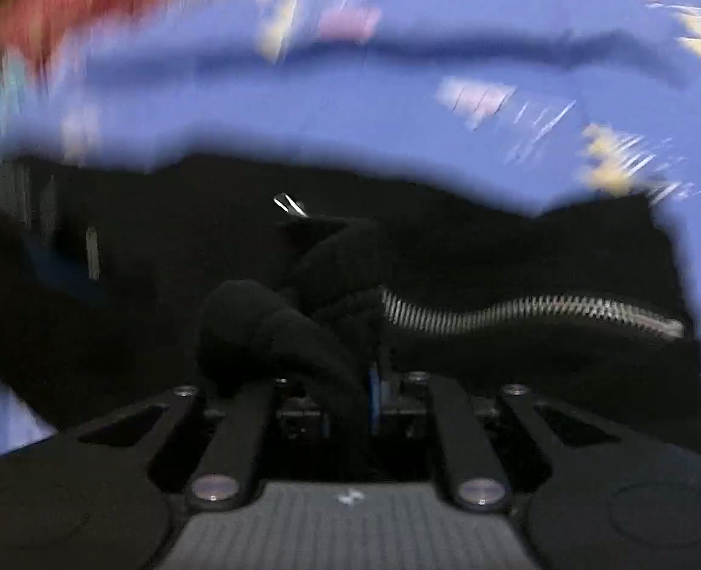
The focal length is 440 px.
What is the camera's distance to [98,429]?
0.235ft

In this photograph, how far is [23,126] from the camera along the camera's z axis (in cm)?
56.0

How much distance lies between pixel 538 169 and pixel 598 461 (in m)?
0.280

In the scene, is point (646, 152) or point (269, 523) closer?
point (269, 523)

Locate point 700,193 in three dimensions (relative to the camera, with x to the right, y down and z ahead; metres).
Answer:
(0.259, -0.061, 0.255)

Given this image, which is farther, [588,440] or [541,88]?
[541,88]

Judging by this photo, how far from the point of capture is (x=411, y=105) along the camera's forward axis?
0.407 m

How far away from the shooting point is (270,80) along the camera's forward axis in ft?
1.703

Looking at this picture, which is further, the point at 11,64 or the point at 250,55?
the point at 11,64

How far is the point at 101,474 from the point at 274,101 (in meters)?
0.467

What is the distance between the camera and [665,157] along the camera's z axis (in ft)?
0.976

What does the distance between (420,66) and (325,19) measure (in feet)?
0.466

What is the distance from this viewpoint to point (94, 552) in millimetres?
42

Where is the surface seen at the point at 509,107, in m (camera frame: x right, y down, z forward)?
(0.152, -0.166, 0.387)

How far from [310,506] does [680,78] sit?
0.571m

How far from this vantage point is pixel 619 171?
28.8 cm

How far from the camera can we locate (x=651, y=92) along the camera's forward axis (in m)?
0.388
